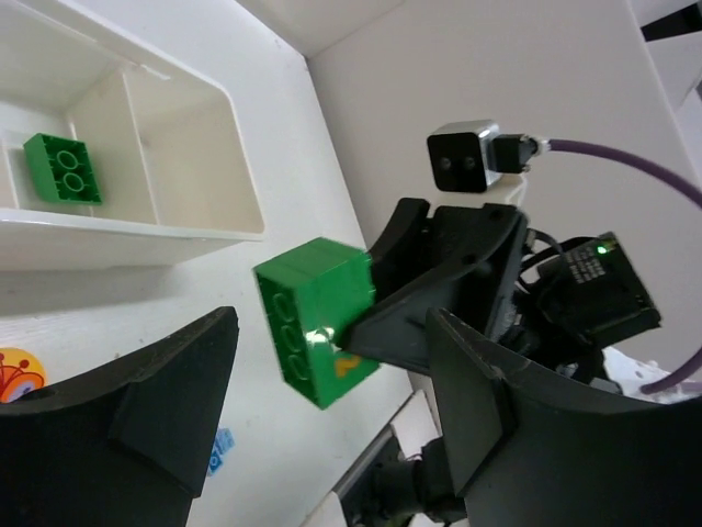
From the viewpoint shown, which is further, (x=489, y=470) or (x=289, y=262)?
(x=289, y=262)

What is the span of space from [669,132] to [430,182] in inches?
15.23

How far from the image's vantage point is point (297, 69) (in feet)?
2.624

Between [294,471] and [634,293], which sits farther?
[294,471]

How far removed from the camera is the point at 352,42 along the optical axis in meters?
0.865

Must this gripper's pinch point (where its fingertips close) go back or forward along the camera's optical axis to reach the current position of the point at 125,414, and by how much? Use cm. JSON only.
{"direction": "back", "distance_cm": 7.6}

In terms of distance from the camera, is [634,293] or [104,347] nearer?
[634,293]

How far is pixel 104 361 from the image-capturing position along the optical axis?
294 millimetres

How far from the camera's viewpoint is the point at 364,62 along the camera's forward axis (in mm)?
856

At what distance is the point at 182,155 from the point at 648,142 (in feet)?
2.317

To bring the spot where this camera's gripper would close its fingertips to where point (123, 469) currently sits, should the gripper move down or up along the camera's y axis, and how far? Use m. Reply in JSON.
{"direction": "down", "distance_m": 0.018}

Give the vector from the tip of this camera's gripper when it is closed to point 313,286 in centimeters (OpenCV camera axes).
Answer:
(-1.0, -1.0, 2.5)

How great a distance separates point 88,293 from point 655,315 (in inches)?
15.03

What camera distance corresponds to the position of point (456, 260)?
0.734 ft

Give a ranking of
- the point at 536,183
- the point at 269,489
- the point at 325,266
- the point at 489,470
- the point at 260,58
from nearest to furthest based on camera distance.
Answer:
the point at 489,470 → the point at 325,266 → the point at 269,489 → the point at 260,58 → the point at 536,183

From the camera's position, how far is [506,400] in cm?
7.7

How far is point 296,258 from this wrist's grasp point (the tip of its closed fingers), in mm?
51

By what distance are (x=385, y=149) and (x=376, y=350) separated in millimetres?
703

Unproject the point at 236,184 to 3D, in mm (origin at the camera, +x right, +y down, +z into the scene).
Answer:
(-98, -71, 361)

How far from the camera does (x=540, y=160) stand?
0.743 metres

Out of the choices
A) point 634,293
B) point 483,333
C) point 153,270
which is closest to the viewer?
point 483,333

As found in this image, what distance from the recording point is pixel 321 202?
0.705 m

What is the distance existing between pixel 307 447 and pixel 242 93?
1.514 ft

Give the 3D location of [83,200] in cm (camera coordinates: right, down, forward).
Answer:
(-18.8, -4.8, 29.6)

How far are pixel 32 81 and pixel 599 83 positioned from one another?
775 millimetres

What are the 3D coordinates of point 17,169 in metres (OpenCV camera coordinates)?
(-0.220, -0.065, 0.277)

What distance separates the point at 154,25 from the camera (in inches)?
18.02
